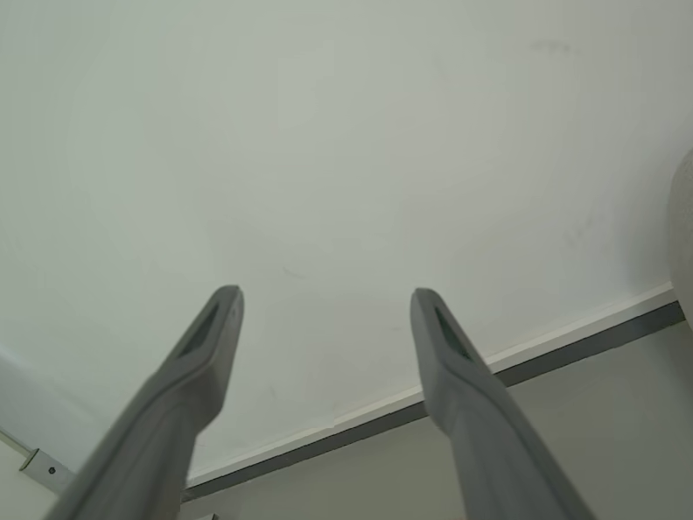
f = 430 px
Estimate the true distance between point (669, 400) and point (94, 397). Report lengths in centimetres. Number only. 89.3
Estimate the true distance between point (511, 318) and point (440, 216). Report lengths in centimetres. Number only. 19.1
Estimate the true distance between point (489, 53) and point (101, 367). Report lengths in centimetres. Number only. 76.3
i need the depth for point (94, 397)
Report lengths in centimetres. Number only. 78.1
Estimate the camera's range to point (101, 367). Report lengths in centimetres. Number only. 73.5
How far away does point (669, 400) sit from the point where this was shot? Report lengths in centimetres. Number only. 50.7
